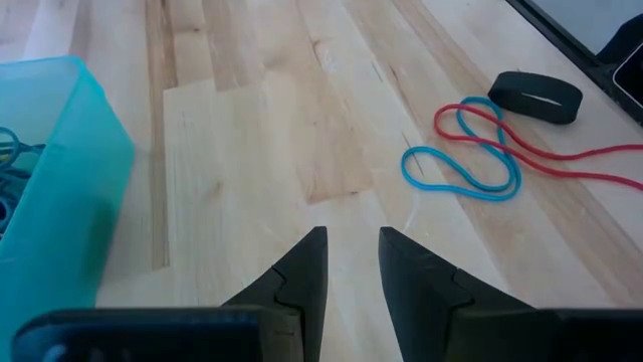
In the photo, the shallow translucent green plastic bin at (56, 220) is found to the left of the gripper.
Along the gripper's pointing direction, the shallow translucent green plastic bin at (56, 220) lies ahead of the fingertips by 0.045 meters.
